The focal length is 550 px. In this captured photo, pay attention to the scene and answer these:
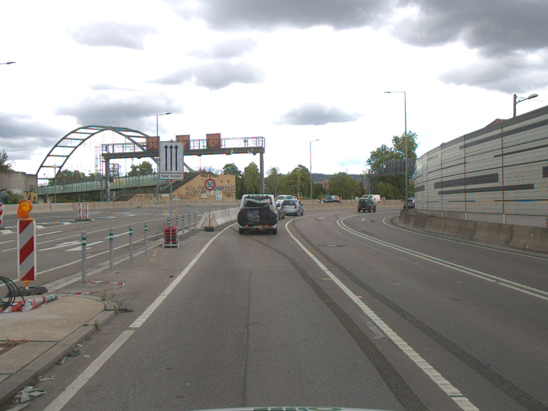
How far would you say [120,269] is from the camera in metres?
13.2

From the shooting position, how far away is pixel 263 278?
11747 millimetres

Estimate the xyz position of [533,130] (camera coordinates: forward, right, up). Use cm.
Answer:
(2244, 1046, 290)

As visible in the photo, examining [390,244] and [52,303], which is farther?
[390,244]

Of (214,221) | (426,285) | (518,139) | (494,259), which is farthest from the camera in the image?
(214,221)

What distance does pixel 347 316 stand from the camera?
7.83 metres

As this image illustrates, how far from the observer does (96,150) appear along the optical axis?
6124cm

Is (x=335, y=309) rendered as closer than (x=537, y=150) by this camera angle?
Yes

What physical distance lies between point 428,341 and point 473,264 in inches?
362

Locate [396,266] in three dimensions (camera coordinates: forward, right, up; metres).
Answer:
(14.18, 3.12, -1.49)

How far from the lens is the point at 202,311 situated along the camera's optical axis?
802cm

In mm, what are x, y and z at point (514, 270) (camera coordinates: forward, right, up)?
(13820, 5984, -1533)

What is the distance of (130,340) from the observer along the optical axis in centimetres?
627

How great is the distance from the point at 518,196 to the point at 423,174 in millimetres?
18839

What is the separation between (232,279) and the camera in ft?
37.1

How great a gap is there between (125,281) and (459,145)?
80.8 ft

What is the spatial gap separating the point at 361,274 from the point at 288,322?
17.5 feet

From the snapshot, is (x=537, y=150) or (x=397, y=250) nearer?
(x=397, y=250)

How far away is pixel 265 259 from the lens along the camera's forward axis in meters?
15.8

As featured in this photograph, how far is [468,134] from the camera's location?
29.8 m

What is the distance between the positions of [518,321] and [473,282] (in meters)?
3.91

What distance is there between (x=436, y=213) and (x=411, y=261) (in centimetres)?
2301

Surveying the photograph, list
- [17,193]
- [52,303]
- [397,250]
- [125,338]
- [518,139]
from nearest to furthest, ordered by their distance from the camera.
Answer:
[125,338] < [52,303] < [397,250] < [518,139] < [17,193]
